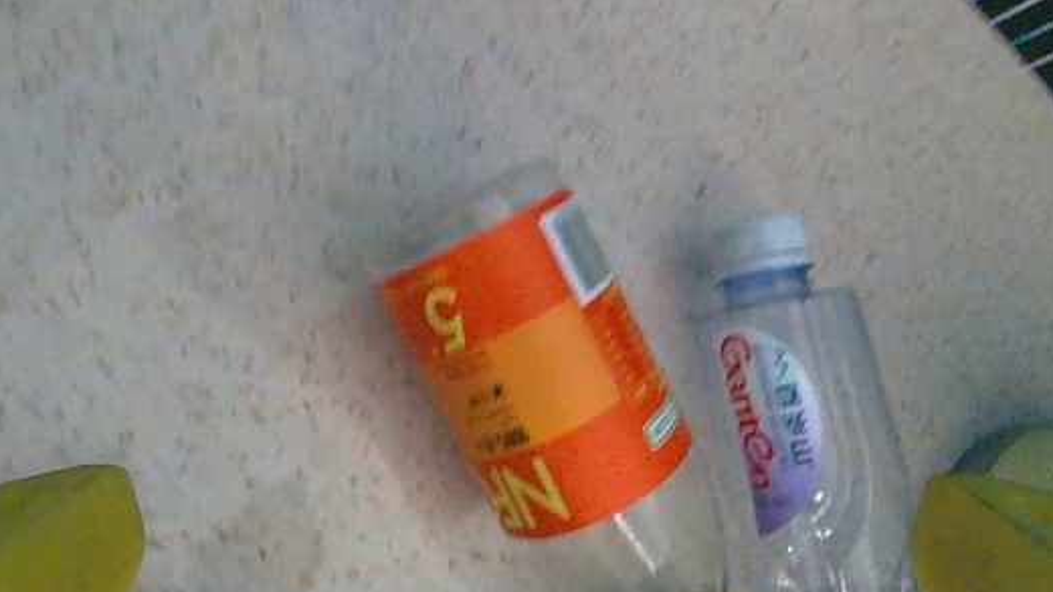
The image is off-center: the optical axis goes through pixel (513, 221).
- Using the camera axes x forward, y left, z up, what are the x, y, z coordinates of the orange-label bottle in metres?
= 0.183, -0.003, -0.027
